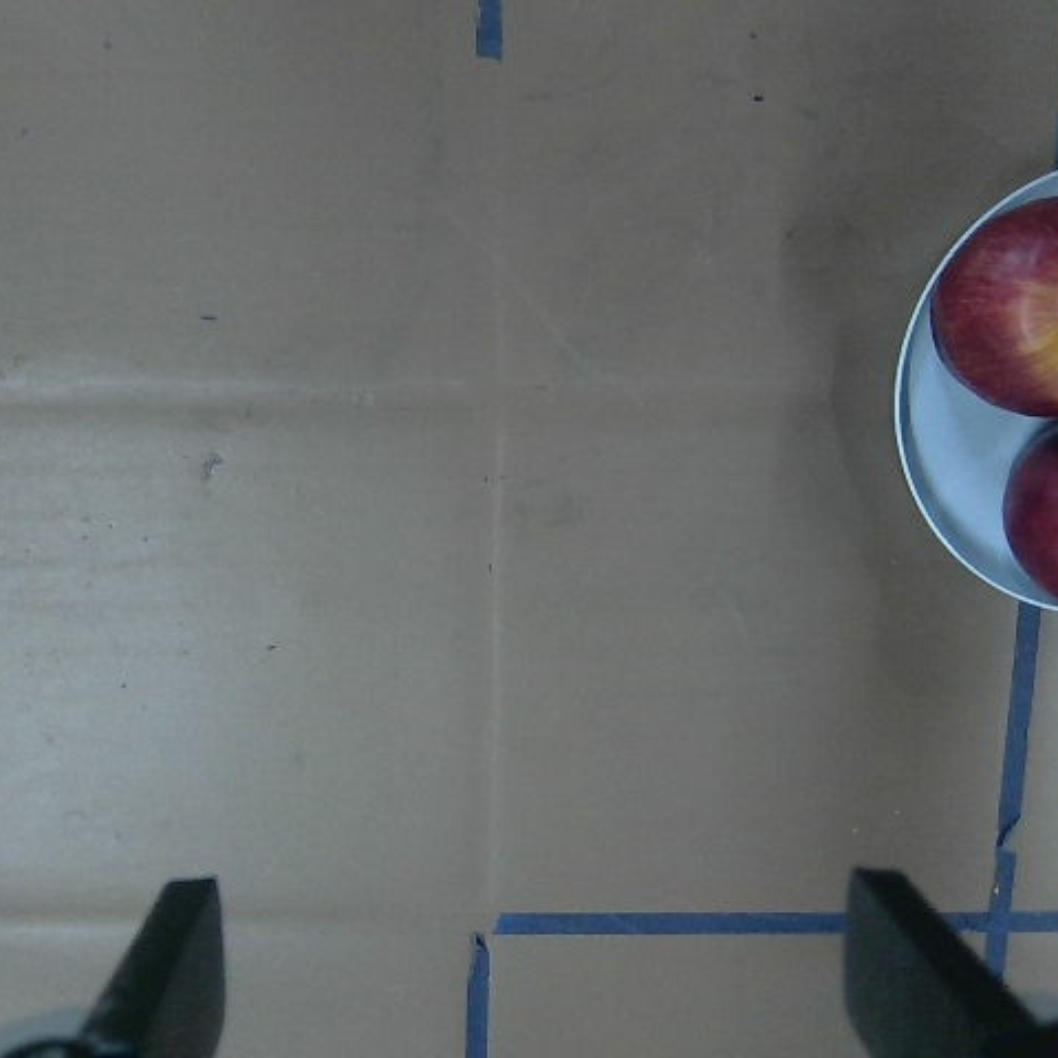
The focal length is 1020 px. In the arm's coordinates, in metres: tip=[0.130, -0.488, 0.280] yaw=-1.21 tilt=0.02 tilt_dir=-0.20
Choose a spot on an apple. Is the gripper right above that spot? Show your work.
Apple: pixel (1043, 303)
Spot straight below the gripper: (478, 609)
Gap right in the image ≈ 0.197 m
Gap up in the image ≈ 0.115 m
Image right, in the arm's axes = (cos(yaw), sin(yaw)) = (cos(-1.21), sin(-1.21)) = (0.353, -0.936)
Image up, in the arm's axes = (-sin(yaw), cos(yaw)) = (0.936, 0.353)
Move = gap right · image right + gap up · image up = 0.197 · (0.353, -0.936) + 0.115 · (0.936, 0.353) = (0.177, -0.144) m
Goal = tip + move = (0.130, -0.488) + (0.177, -0.144) = (0.307, -0.632) m
Distance to move = √(0.177² + (-0.144)²) = 0.228 m
Lined up (within 0.02 m)? 0.228 ≥ 0.02, so no
